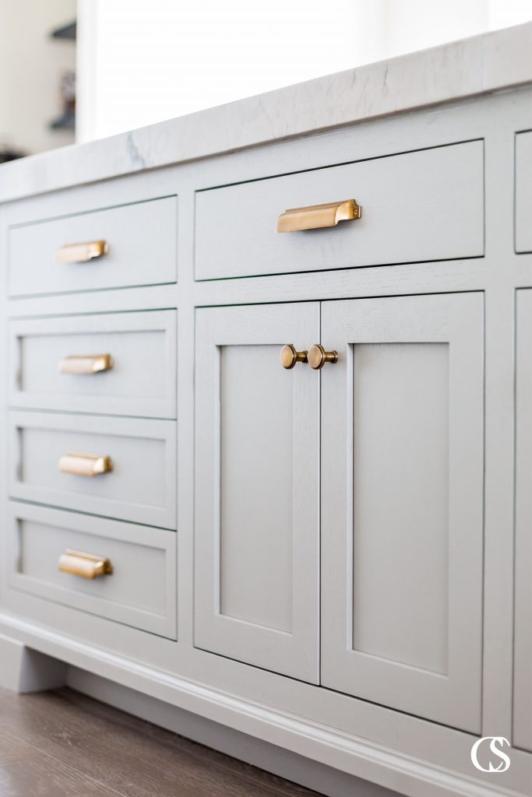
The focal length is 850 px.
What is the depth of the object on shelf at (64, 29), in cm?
265.6
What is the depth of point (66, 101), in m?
2.68
